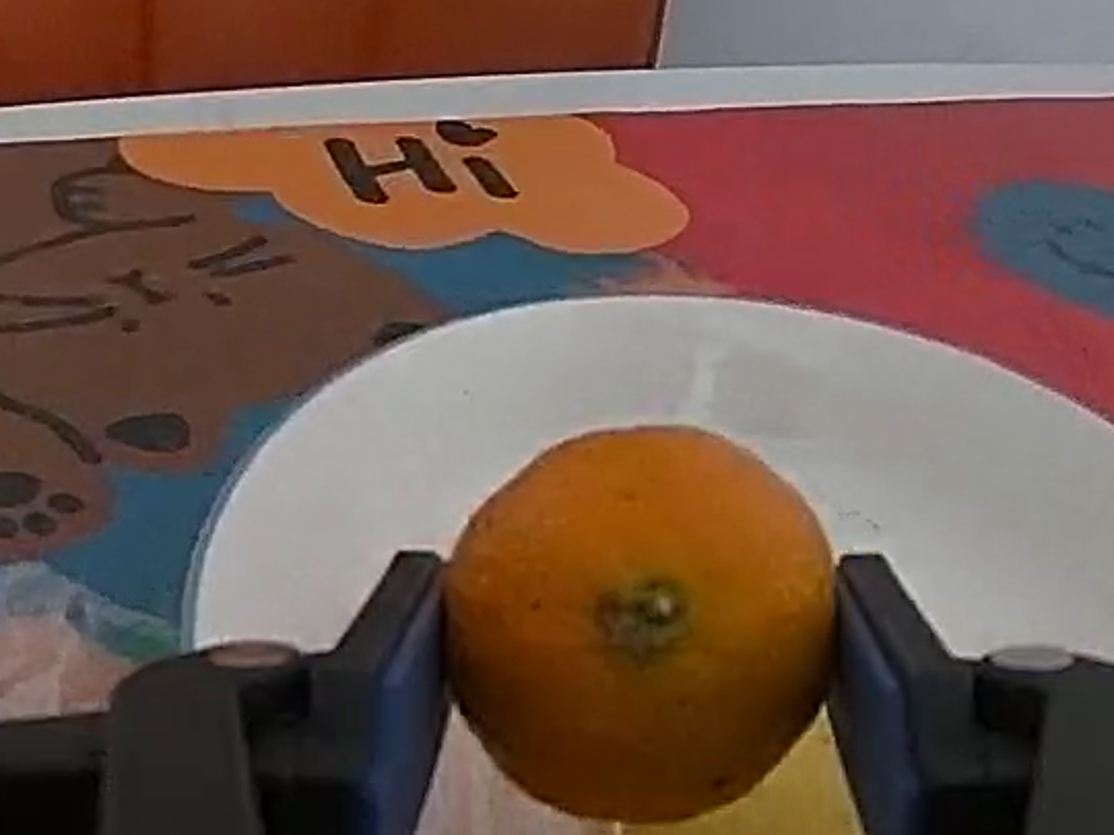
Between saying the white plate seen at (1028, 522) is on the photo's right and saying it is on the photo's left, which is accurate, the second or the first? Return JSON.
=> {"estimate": "the first"}
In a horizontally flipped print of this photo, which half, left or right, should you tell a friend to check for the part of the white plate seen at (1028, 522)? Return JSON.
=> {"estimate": "left"}
